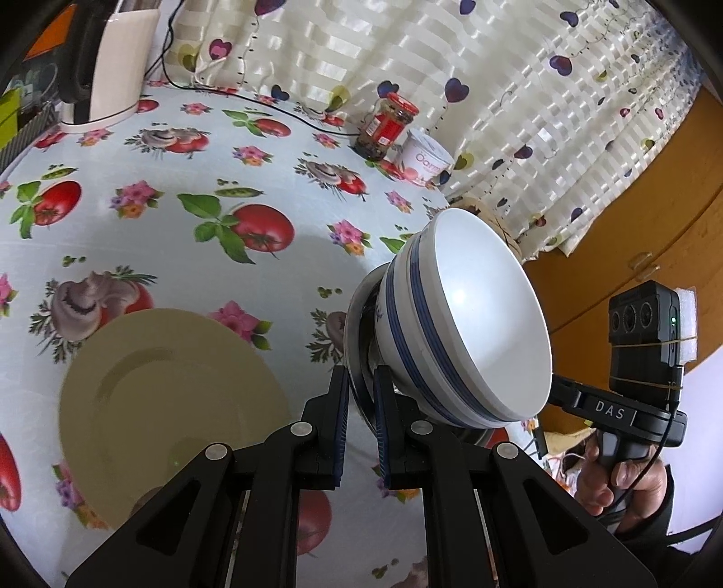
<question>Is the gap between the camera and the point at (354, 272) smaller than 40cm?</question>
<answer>yep</answer>
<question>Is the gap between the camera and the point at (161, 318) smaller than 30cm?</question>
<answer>yep</answer>
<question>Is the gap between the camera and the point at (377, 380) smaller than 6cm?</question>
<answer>nope</answer>
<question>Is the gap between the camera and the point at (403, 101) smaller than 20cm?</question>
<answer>nope</answer>
